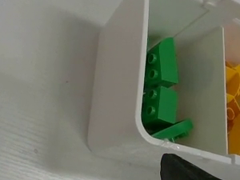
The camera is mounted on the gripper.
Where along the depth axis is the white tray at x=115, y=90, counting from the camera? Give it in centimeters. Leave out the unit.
22.7

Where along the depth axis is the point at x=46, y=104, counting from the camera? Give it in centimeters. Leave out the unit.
25.5

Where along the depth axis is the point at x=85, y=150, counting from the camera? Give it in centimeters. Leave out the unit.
26.2

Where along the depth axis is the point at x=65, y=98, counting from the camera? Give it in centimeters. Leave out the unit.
26.7

